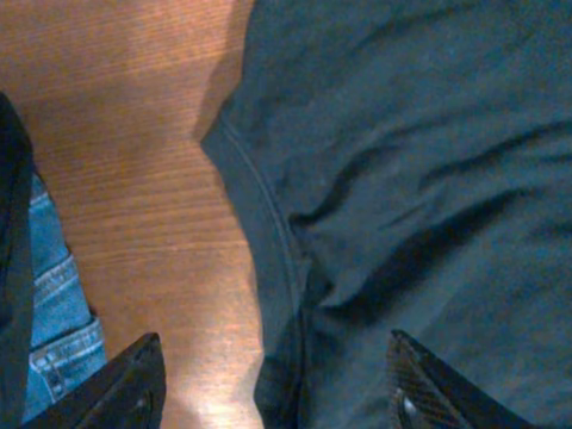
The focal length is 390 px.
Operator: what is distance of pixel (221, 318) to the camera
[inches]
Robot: 8.6 inches.
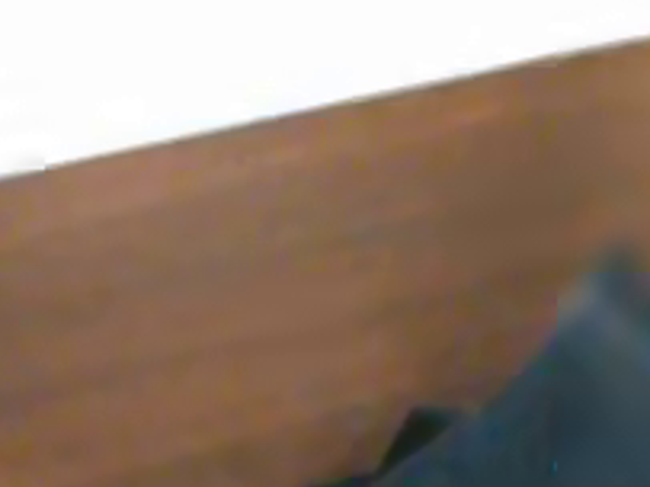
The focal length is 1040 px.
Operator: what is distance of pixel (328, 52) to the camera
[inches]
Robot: 19.0 inches.
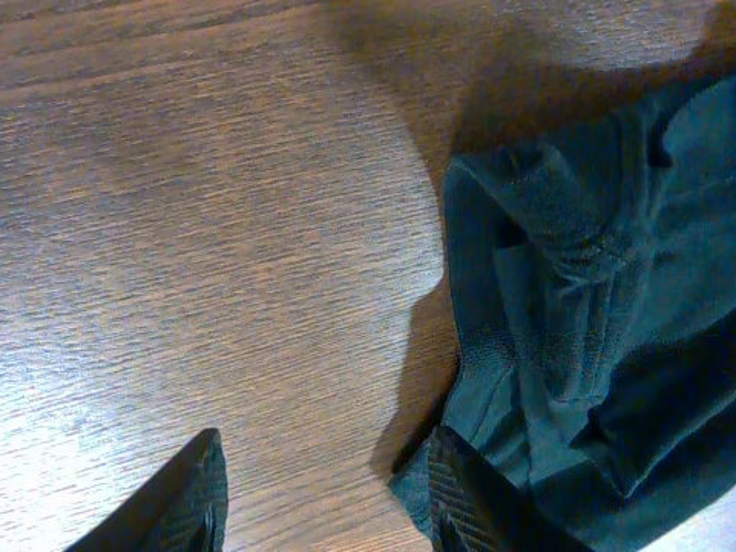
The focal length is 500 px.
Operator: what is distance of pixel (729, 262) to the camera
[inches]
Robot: 6.0 inches.
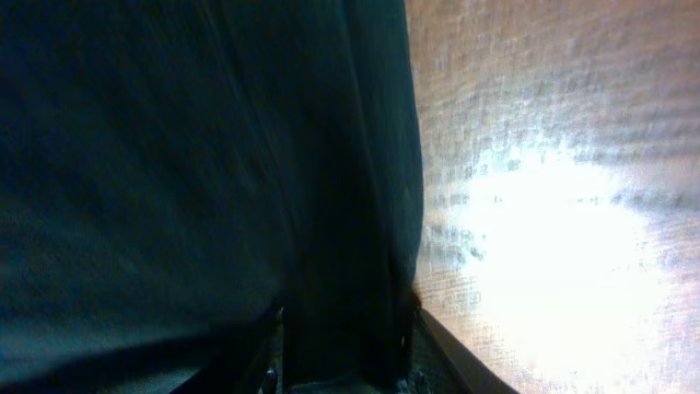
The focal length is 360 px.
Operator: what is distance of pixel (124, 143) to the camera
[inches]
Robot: 3.0 inches.
